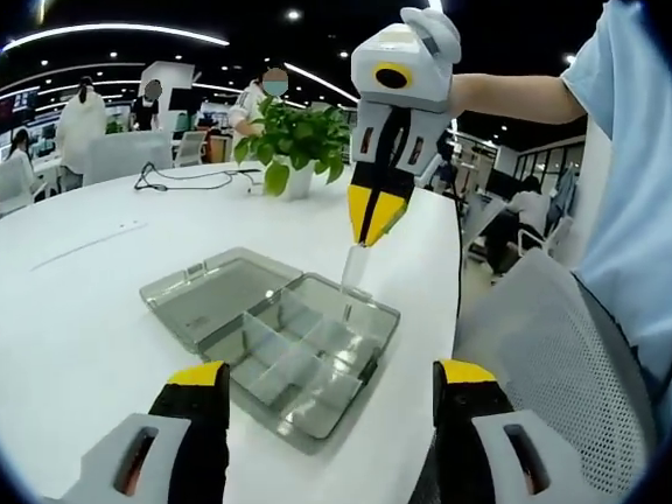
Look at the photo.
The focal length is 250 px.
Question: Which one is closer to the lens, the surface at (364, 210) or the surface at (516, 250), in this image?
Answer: the surface at (364, 210)

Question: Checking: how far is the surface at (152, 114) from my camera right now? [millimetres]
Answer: around 2412 millimeters

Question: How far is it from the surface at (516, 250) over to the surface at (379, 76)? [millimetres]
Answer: around 2672 millimeters

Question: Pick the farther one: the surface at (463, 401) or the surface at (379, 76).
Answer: the surface at (379, 76)

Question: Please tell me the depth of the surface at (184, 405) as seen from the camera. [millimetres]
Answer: around 62 millimeters

